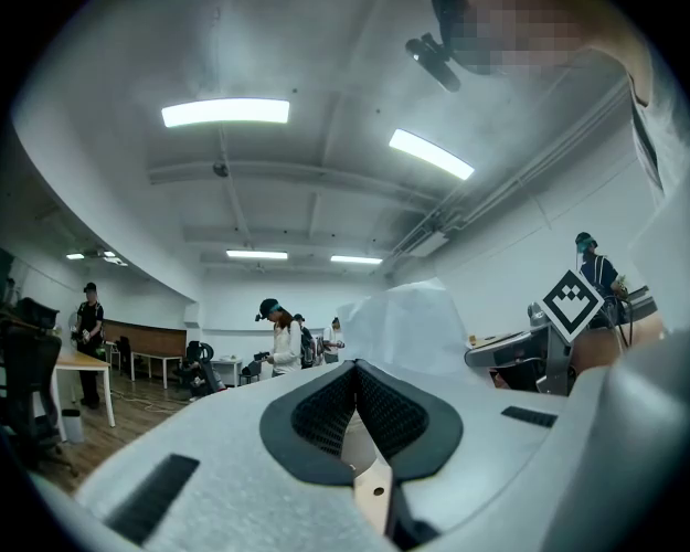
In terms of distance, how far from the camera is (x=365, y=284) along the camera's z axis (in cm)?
516.6

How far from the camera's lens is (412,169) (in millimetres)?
2402

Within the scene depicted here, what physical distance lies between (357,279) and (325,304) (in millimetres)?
1266

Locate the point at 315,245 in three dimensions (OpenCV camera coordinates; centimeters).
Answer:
(-67.5, -69.0, 371.9)

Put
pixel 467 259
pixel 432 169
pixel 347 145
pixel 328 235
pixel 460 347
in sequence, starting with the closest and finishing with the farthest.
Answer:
1. pixel 460 347
2. pixel 347 145
3. pixel 432 169
4. pixel 467 259
5. pixel 328 235

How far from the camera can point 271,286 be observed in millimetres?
4306

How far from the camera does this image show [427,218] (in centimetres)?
277.2

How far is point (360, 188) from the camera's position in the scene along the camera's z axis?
261.0 cm

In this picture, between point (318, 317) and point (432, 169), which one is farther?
point (318, 317)

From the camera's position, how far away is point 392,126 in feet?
5.89

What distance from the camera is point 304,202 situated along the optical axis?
9.462 ft

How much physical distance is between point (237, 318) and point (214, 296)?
89.3 cm

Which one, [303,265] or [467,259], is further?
[303,265]

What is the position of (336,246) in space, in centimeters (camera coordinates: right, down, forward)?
(-20.7, -68.9, 387.7)

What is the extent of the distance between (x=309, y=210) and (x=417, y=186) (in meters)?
2.05

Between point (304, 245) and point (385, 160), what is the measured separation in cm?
235.7

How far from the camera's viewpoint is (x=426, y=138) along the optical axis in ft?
6.28

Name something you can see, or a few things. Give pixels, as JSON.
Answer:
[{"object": "lifted paper", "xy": [405, 322]}]
